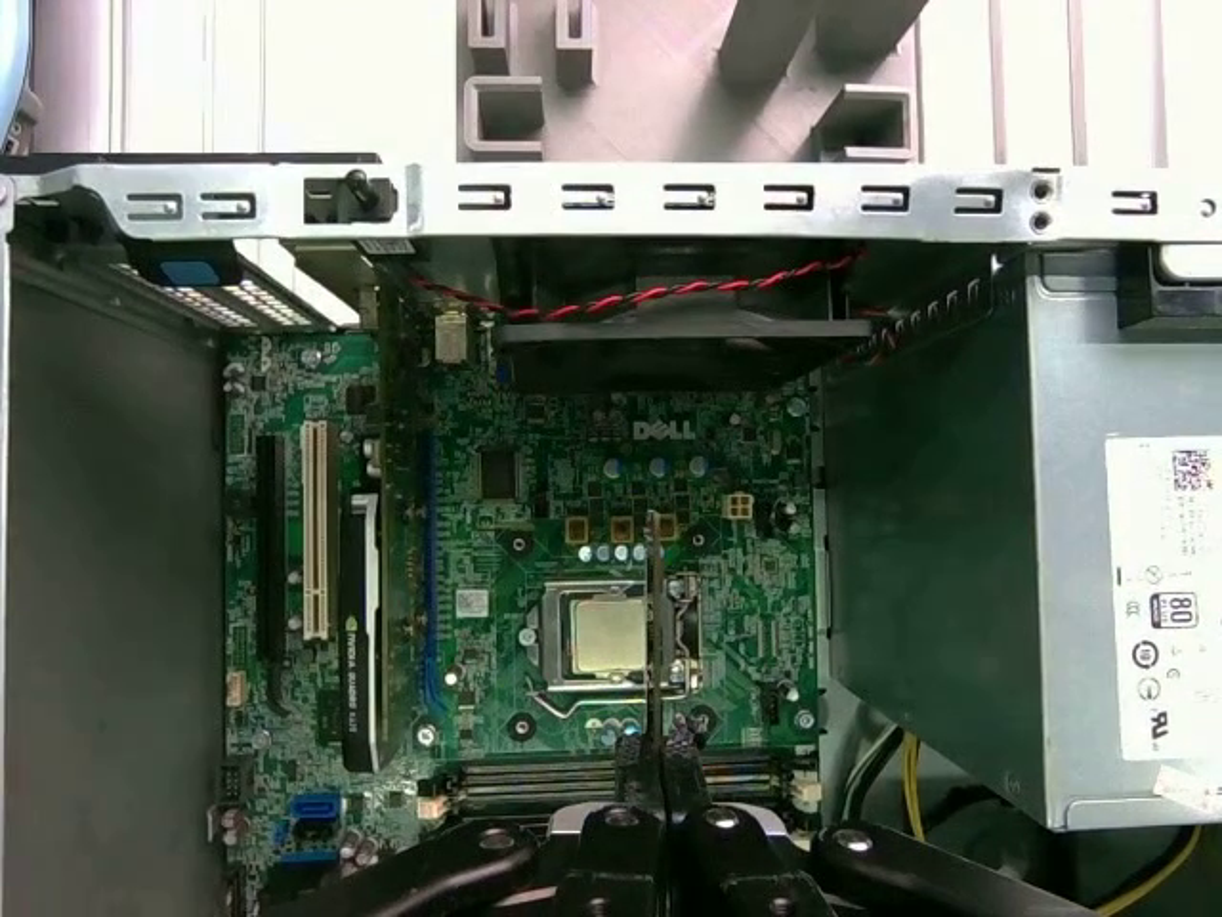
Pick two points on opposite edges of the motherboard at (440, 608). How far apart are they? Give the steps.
Actual size ≈ 24.1 cm
Endpoints: (227, 613), (812, 602)
Size in the image = √((812 - 227)² + (613 - 602)²) = 585 px
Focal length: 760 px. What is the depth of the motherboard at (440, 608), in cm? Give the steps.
Depth = focal length · actual size / size in the image = 760 · 24.1 / 585 = 31.3 cm
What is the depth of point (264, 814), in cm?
30.1
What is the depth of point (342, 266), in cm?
20.9
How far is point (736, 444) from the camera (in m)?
0.32
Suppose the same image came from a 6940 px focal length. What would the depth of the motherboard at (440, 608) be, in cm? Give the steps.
Depth = focal length · actual size / size in the image = 6940 · 24.1 / 585 = 285.9 cm
